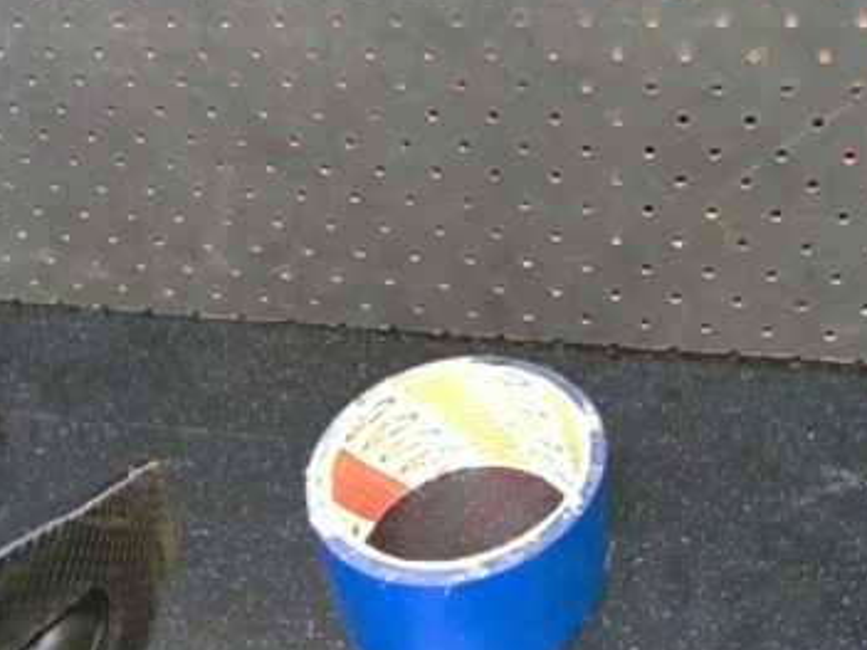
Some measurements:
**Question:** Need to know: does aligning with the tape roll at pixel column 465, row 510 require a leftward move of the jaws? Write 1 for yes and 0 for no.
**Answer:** 1

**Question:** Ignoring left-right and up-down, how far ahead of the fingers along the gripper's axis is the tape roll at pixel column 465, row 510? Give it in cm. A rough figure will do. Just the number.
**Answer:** 13

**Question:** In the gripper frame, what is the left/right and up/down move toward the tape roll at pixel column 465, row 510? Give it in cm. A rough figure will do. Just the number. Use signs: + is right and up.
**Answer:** (-3, -15)

